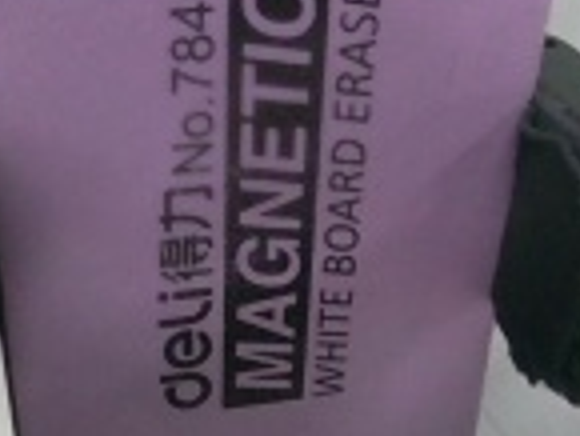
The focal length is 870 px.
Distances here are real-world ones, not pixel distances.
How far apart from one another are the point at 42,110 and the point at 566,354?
5.6 cm

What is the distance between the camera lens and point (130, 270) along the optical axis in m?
0.091

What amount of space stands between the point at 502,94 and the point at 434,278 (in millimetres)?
22

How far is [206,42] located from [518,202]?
0.038 meters

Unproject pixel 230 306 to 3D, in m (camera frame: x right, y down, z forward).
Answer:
(-0.007, 0.009, 0.095)

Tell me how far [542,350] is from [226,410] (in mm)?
35

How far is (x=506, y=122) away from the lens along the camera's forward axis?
0.093 metres

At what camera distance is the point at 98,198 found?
86 millimetres

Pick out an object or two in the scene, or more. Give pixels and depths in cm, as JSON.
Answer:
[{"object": "purple magnetic eraser", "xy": [258, 146], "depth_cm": 8.7}]

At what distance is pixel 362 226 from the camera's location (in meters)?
0.094

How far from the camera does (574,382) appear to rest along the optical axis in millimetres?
90

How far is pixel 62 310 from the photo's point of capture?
91 millimetres

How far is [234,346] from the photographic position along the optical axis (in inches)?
3.84

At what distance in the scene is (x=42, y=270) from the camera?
0.291 feet

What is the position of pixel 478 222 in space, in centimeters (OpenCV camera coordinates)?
(2.0, 0.0, 9.8)
